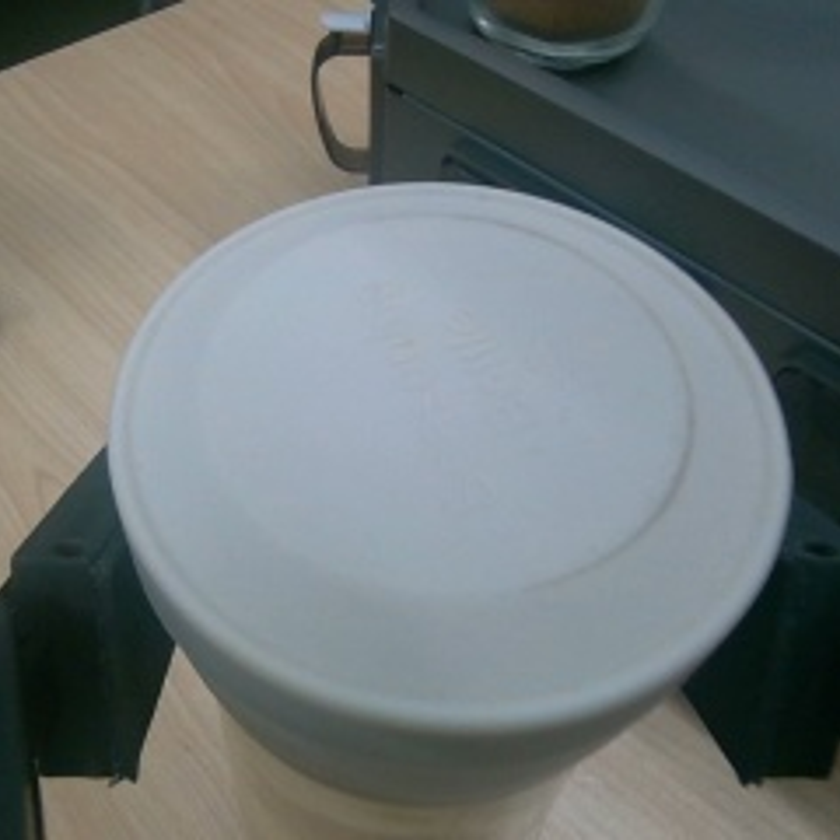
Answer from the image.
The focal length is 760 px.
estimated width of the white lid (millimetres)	59
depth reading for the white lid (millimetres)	65
